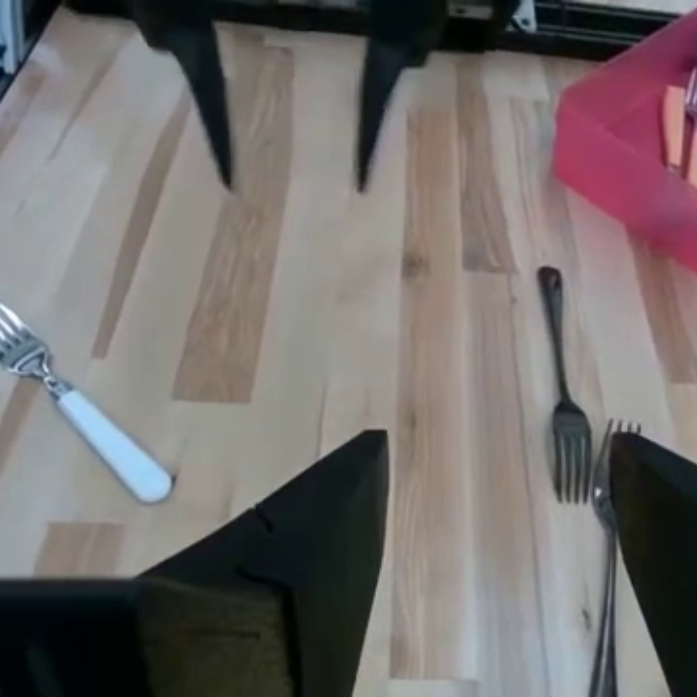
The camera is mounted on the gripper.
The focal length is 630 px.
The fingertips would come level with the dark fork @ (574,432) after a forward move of 9 in.
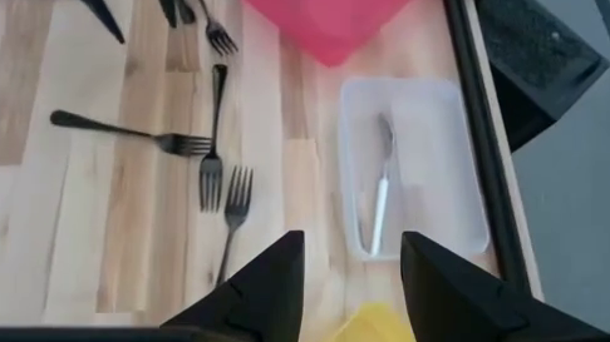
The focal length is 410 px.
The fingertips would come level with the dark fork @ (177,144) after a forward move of 13 in.
